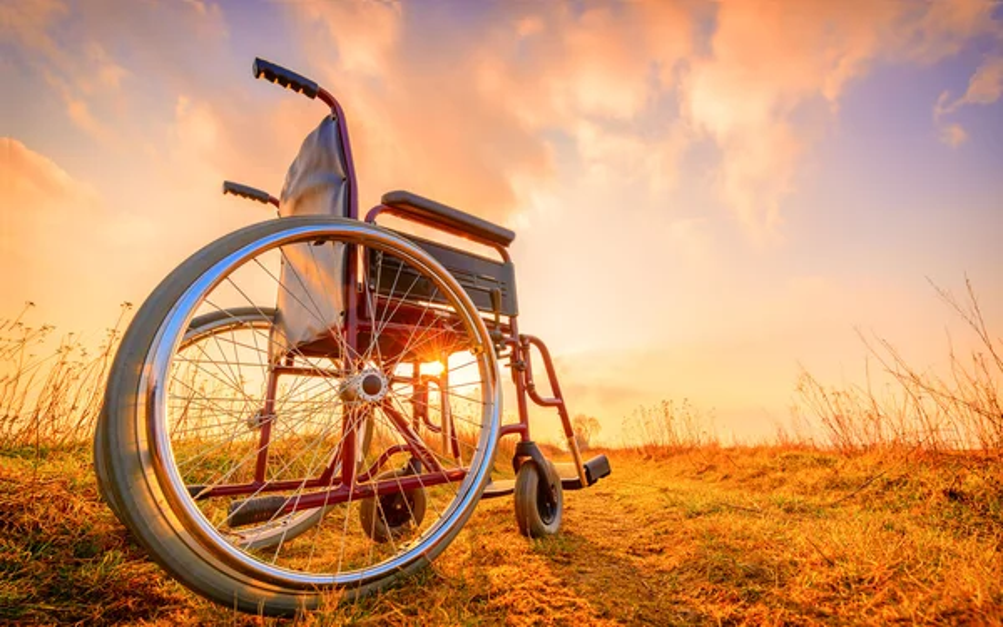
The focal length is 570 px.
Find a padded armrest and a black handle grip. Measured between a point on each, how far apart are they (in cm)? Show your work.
Padded armrest: pixel (448, 218), depth ≈ 120.6 cm
Black handle grip: pixel (285, 77), depth ≈ 103.8 cm
Difference across the image ≈ 36.4 cm
Depth difference = 120.6 - 103.8 = 16.8 cm
Distance = √(difference across the image² + depth difference²) = √(36.4² + 16.8²) = 40.1 cm
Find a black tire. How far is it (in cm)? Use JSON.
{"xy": [152, 462], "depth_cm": 71.8}
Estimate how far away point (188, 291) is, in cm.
78.7
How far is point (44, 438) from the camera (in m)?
1.70
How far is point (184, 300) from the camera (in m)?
0.78
